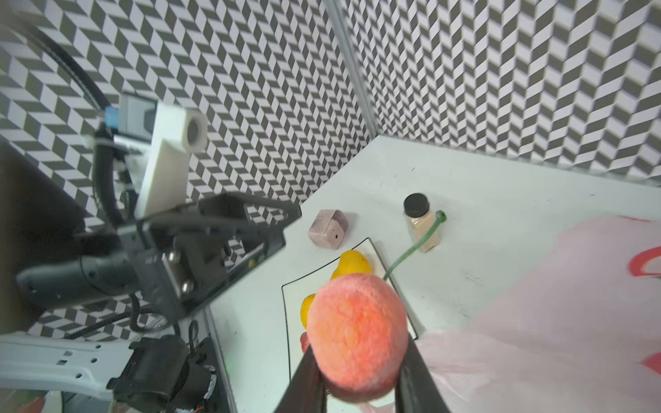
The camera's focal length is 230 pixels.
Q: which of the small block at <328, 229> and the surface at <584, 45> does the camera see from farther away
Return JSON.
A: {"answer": "small block at <328, 229>"}
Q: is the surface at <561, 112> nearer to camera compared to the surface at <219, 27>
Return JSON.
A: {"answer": true}
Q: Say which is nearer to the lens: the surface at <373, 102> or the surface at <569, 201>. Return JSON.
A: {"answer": "surface at <569, 201>"}
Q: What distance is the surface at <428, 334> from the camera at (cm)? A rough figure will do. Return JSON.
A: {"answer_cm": 35}
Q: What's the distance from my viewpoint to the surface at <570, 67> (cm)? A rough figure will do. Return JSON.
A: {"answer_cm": 35}
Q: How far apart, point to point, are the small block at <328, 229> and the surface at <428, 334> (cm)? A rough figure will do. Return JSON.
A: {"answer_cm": 27}
